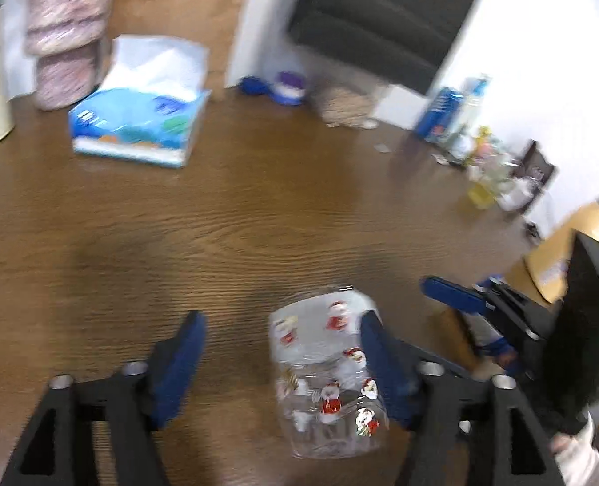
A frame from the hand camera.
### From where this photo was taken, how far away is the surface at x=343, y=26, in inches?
That's 11.4 in.

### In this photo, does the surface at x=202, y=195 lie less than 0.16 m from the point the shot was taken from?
no

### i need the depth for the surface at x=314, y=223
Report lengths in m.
Approximately 0.279 m.

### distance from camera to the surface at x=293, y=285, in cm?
Around 22.5 cm.

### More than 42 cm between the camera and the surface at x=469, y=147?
yes

